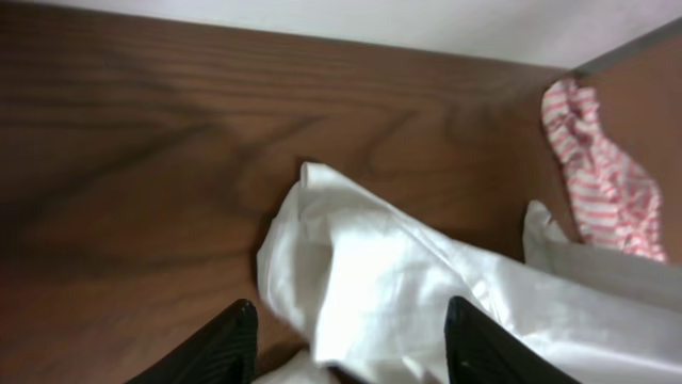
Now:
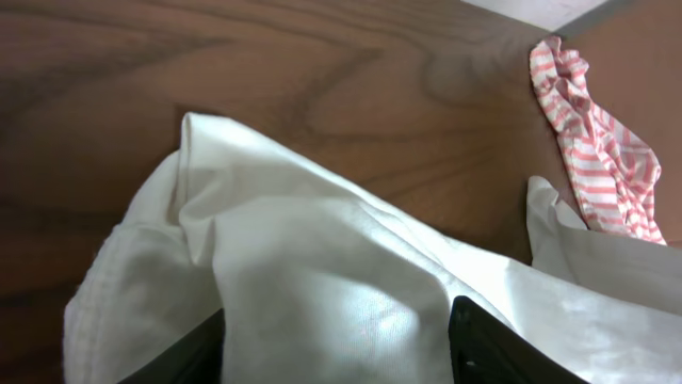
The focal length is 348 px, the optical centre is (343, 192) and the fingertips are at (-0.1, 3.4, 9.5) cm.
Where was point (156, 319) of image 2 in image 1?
[295, 269]
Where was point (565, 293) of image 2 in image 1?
[538, 278]
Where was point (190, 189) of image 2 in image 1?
[305, 202]
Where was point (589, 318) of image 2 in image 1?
[553, 294]
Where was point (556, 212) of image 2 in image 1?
[545, 230]
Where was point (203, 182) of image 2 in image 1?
[312, 199]
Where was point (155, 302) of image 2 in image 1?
[295, 261]
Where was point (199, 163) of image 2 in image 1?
[310, 189]
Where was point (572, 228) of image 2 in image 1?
[555, 242]
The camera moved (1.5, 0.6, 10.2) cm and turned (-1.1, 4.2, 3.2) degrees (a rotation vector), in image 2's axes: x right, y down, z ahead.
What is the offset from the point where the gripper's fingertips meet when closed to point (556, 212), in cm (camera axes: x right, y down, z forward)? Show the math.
In image 1: (545, 230)
Lens distortion: small
With the camera's turn undone = (545, 230) rotated by (1.1, -4.2, -3.2) degrees = (513, 212)
Disparity in x = 513 - 556 = -43 px
Pixels from centre = 513 - 343 = 170 px
Depth = (focal length × move right - pixels from centre × move ahead) / disparity = (348 × 1.5 - 170 × 10.2) / (-43) = (522 - 1734) / (-43) = -1212 / (-43) = 28.2 cm
Right of the camera ≈ 17.5 cm
Down from the camera ≈ 1.7 cm
Offset = (right, down, depth) - fingertips = (17.5, 1.7, 28.2) - (-0.1, 3.4, 9.5) = (17.6, -1.7, 18.7) cm
Would closing now pinch that exact spot? no
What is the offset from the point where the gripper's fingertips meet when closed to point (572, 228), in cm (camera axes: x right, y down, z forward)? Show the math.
In image 1: (555, 242)
Lens distortion: small
With the camera's turn undone = (555, 242) rotated by (1.1, -4.2, -3.2) degrees = (523, 223)
Disparity in x = 523 - 572 = -49 px
Pixels from centre = 523 - 343 = 180 px
Depth = (focal length × move right - pixels from centre × move ahead) / disparity = (348 × 1.5 - 180 × 10.2) / (-49) = (522 - 1836) / (-49) = -1314 / (-49) = 26.8 cm
Right of the camera ≈ 17.9 cm
Down from the camera ≈ 2.8 cm
Offset = (right, down, depth) - fingertips = (17.9, 2.8, 26.8) - (-0.1, 3.4, 9.5) = (18.0, -0.6, 17.3) cm
Would closing now pinch that exact spot? no
